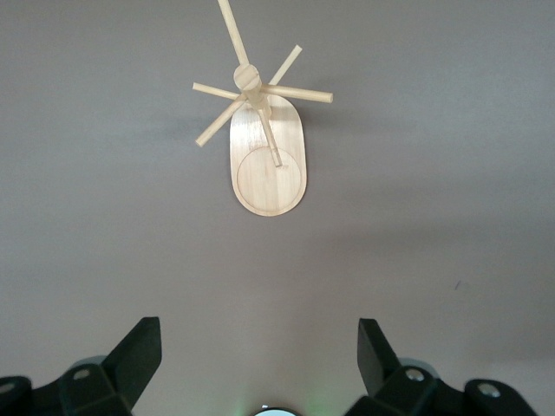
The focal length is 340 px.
> How far is point column 175, row 368 from point column 513, row 196? Measure in m.
0.750 meters.
> What's the camera depth reading for point column 203, row 95? Measure in m.
0.601 meters.
> Figure out the depth difference between point column 175, row 368 and the closer point column 191, row 47
Measure in m.
0.108 meters.
> Estimate depth: point column 324, row 30. Measure in m.
0.581 meters.
> How far off is point column 203, row 95 from point column 191, row 47? Measure in m.
0.085 meters.
> Is it point column 451, row 398 or point column 214, row 237 that's farther from the camera?
Point column 214, row 237.
> please estimate depth for point column 513, row 196
Measure in m.
0.627 meters.
